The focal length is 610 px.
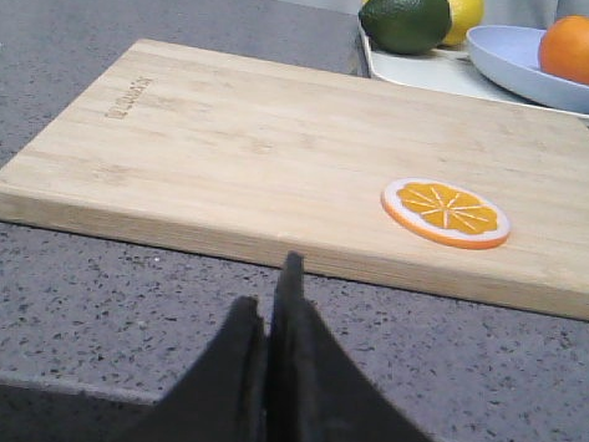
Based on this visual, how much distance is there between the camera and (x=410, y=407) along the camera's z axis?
7.95 inches

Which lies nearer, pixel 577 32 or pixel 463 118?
pixel 463 118

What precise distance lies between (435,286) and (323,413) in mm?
186

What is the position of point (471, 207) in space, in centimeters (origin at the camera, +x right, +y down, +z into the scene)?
(8.3, -0.7, 28.9)

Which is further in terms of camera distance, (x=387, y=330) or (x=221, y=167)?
(x=221, y=167)

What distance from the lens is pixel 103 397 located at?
18.4cm

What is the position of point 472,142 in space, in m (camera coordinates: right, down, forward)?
(0.109, -0.048, 0.376)

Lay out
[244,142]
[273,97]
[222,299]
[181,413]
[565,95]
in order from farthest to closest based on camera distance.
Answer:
[565,95] → [273,97] → [244,142] → [222,299] → [181,413]

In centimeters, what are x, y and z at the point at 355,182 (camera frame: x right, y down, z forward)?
(3.0, -1.9, 30.2)

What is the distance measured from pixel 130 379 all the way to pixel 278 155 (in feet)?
0.505

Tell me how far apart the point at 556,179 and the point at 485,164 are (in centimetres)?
3.9

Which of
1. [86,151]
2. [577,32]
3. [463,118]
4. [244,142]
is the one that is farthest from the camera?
[577,32]

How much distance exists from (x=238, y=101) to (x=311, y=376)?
0.979 feet

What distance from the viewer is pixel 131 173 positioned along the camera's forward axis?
27.0 cm

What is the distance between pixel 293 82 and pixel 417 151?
0.369 feet

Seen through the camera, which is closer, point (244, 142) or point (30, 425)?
point (30, 425)

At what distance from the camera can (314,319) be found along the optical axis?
109 millimetres

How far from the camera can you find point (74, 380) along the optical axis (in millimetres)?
186

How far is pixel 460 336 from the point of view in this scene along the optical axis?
238 millimetres

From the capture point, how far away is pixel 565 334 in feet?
0.827

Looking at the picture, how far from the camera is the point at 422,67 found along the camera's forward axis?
570 mm

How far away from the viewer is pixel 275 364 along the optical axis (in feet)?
0.375
